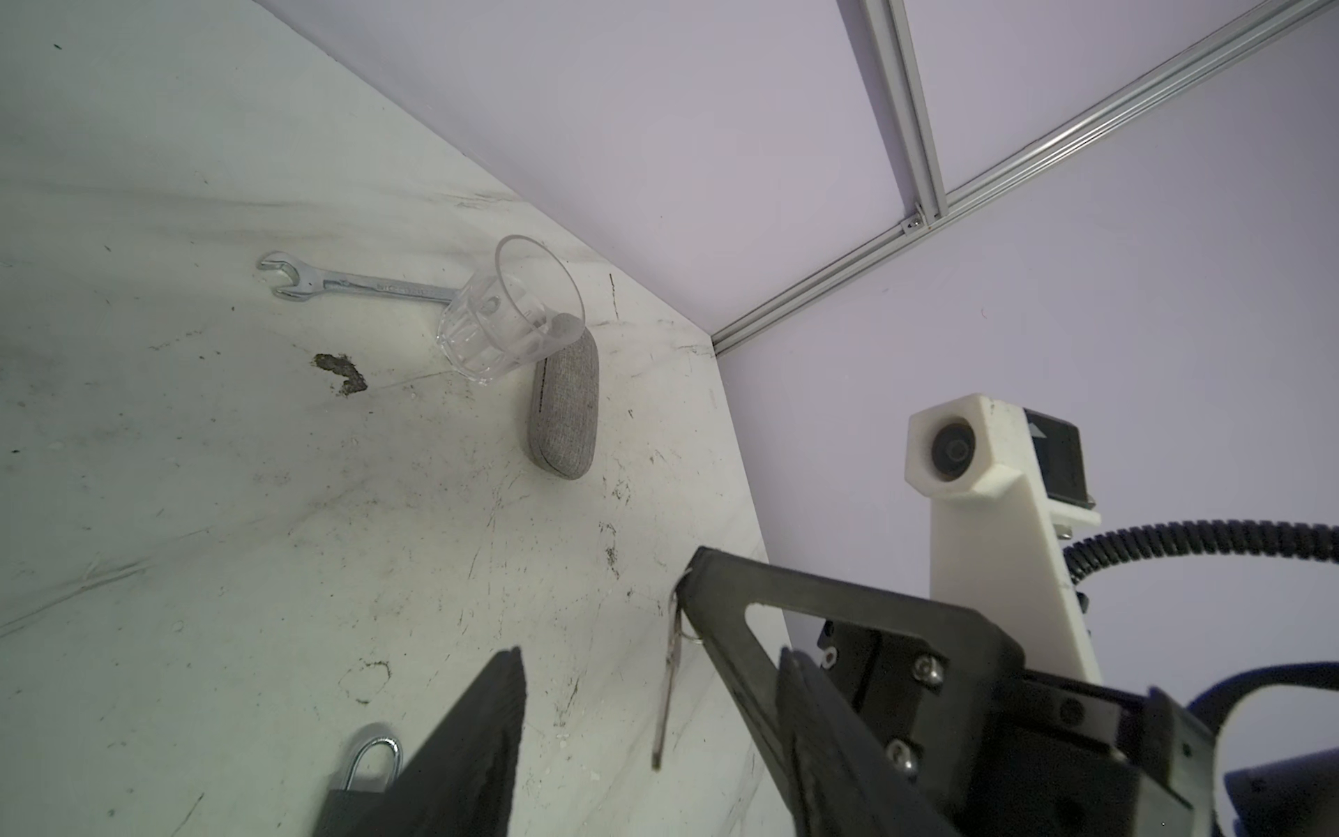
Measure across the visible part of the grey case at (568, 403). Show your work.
Actual span ≈ 5.9 cm
Edges: (532, 400), (598, 406)
Apparent span = √((598 - 532)² + (406 - 400)²) = 66 px
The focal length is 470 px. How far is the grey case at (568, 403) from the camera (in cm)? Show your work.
Distance = focal length × actual span / apparent span = 470 × 5.9 / 66 = 42.0 cm
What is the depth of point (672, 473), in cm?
57.1
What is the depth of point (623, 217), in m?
0.614
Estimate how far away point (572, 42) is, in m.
0.433
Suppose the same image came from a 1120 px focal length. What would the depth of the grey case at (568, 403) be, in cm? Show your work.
Distance = focal length × actual span / apparent span = 1120 × 5.9 / 66 = 100.1 cm
